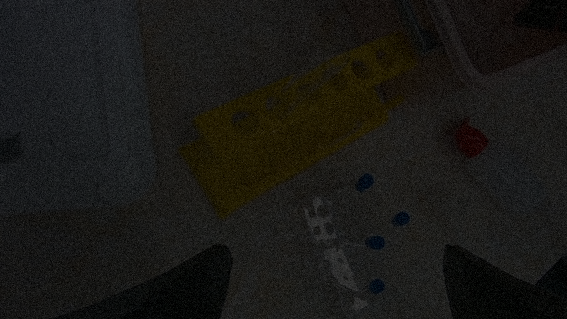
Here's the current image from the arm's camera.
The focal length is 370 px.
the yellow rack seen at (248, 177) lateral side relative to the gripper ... left
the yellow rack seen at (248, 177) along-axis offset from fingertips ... 17.8 centimetres
